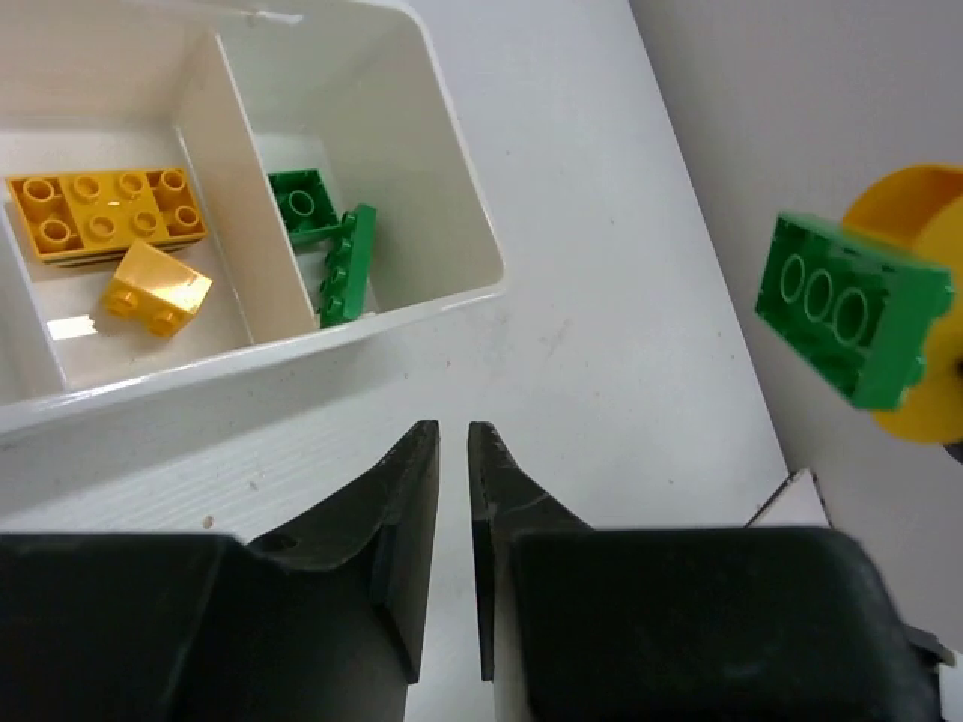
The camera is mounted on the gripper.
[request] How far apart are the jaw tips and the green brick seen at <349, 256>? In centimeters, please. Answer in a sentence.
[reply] That's about 16.4cm.
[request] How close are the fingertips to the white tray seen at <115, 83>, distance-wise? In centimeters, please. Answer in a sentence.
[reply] The white tray is 21.2cm away.
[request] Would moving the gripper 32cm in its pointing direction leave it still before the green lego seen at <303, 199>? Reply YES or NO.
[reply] NO.
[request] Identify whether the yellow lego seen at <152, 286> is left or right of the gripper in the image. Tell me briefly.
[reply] Going by the photo, left.
